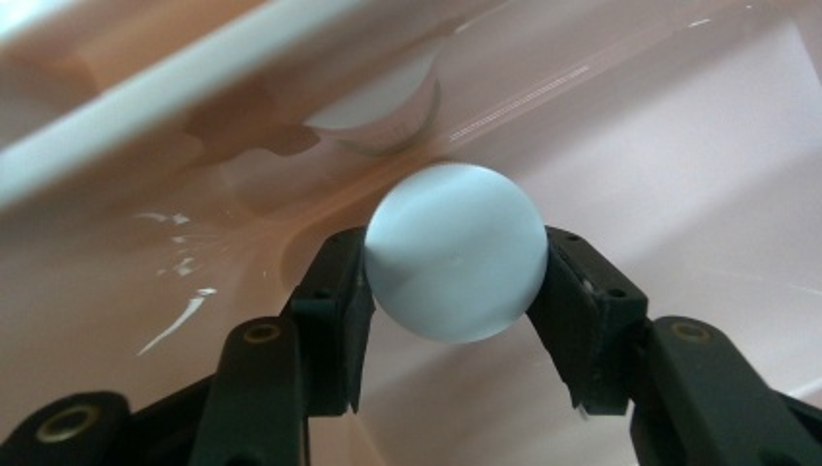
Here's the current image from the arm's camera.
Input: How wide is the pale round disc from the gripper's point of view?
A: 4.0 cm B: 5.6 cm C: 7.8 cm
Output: A
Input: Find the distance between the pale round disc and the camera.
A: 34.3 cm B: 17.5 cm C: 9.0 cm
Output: C
